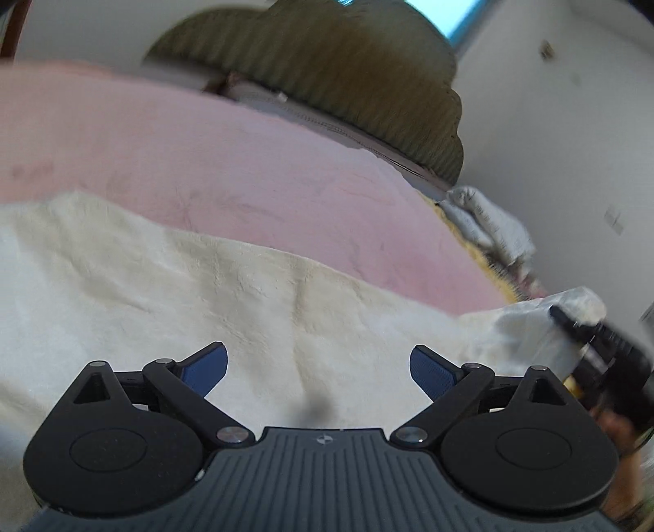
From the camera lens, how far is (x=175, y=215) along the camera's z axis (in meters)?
0.242

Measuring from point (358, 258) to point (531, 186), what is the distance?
1.854m

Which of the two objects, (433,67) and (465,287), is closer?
(465,287)

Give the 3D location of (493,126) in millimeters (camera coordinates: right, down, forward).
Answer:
(1220, -1055, 1733)

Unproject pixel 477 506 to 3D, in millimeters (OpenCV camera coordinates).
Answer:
(29, 43, 39)

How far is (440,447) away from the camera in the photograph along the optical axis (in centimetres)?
5.5

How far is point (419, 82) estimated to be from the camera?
4.398 feet

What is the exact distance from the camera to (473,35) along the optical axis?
3.909 feet

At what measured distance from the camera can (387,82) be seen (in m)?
1.295

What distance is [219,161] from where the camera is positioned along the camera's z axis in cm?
34.7

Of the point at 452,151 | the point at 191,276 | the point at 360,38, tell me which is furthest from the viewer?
the point at 452,151

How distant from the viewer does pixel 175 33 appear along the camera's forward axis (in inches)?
31.88

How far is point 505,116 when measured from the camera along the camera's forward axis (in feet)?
5.539

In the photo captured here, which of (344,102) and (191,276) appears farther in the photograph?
(344,102)

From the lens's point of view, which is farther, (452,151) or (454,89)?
(452,151)

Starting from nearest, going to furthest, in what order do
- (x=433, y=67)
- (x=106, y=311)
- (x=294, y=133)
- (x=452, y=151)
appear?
1. (x=106, y=311)
2. (x=294, y=133)
3. (x=433, y=67)
4. (x=452, y=151)

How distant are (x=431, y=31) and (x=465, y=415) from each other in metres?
1.738

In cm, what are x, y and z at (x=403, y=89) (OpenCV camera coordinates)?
(42.9, -97.1, 134.8)

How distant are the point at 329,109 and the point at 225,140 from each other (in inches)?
44.03

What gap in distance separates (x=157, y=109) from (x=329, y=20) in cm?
109.2

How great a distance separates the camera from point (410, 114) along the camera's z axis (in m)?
1.480

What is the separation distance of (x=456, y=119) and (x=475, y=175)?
494 mm

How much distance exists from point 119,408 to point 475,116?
217.8 centimetres
